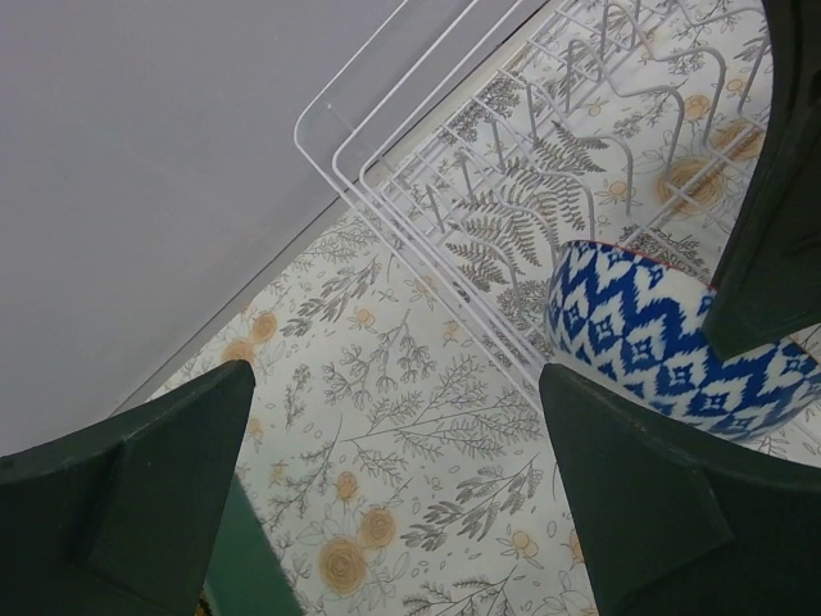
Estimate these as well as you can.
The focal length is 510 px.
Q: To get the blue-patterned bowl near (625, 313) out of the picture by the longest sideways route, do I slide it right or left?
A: left
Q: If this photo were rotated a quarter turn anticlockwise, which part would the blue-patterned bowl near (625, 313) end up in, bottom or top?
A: top
